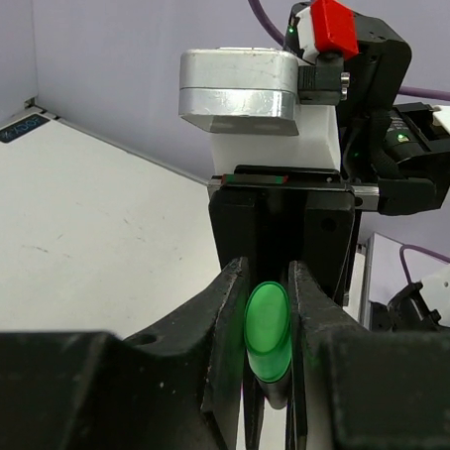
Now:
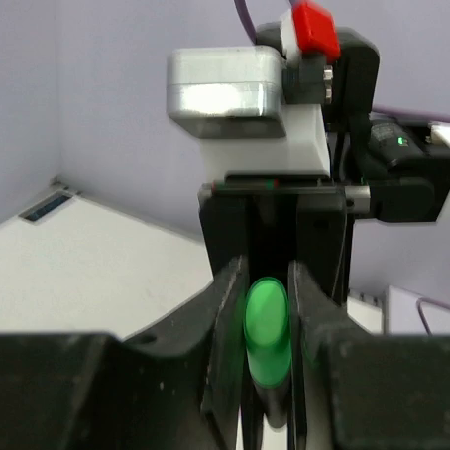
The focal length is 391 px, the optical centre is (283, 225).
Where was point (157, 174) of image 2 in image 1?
[140, 103]
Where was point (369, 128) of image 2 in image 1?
moved
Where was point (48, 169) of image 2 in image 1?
[22, 92]
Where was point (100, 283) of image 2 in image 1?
[76, 211]
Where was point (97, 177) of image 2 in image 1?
[77, 103]
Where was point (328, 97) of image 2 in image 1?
moved
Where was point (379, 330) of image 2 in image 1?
[360, 275]
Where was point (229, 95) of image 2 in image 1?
moved
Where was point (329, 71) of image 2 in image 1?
moved
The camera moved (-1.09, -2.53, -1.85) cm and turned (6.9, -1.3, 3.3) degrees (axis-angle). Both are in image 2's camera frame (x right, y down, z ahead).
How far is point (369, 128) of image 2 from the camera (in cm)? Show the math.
Same point in image 1: it moved, so can't triangulate
Depth: about 25.0 cm
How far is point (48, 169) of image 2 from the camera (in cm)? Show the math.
Same point in image 1: (22, 92)
Lens distortion: too large to triangulate
Depth: about 79.6 cm
